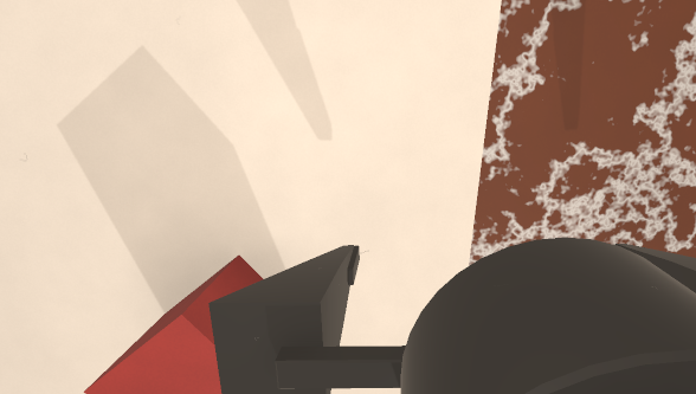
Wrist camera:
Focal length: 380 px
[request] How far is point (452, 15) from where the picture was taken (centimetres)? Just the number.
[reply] 15.5
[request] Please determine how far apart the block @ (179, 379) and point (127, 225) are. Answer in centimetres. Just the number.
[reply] 8.2
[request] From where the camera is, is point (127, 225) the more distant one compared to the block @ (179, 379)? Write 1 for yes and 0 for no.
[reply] 1
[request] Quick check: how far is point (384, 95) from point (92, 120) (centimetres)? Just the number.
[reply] 13.0
